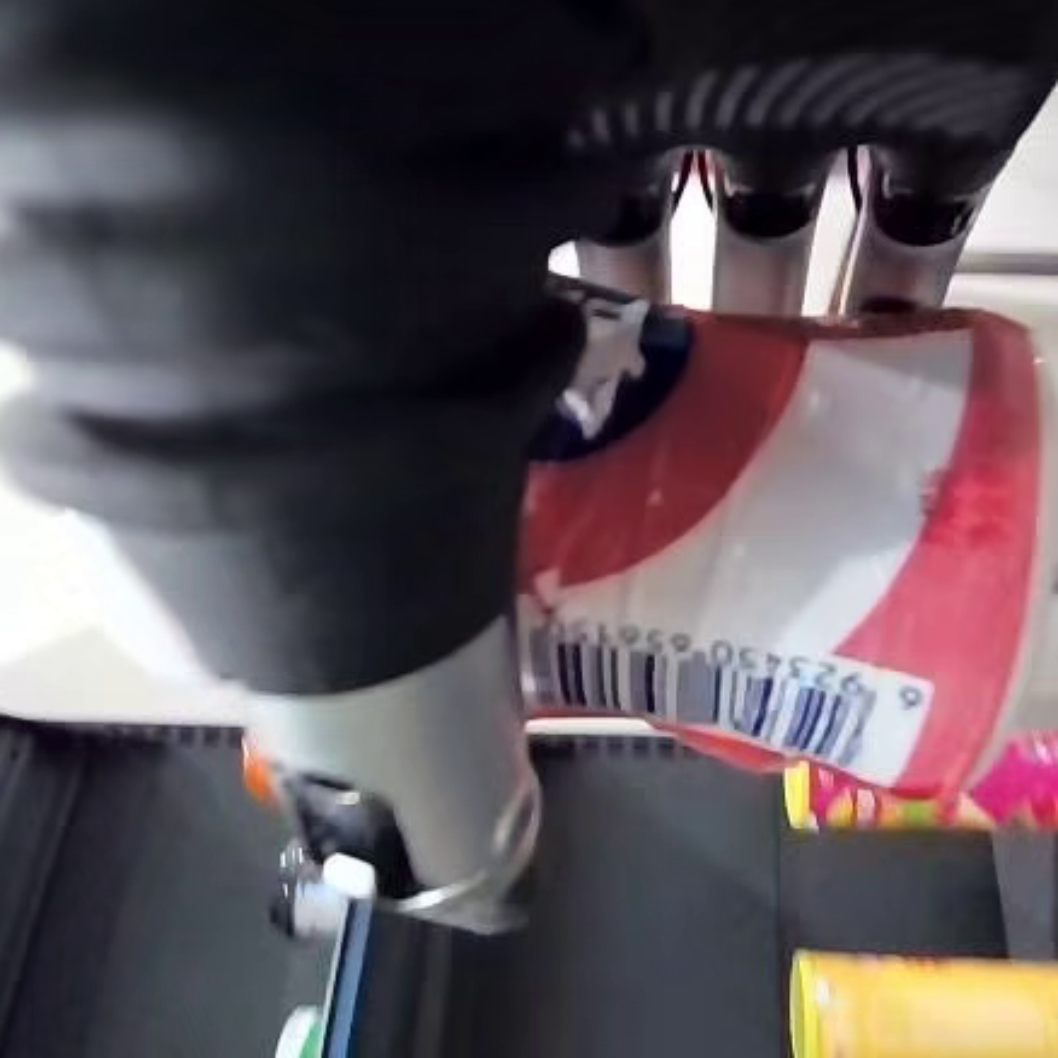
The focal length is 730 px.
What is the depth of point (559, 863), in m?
0.70
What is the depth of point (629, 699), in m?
0.10
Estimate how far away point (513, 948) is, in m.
0.67
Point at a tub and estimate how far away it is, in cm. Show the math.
Pixel: (839, 551)
Opposite edges: (783, 320), (783, 754)
Span in the image = 754 − 320 = 434 px
True span ≈ 5.6 cm
Depth = focal length × true span / span in the image = 730 × 5.6 / 434 = 9.4 cm
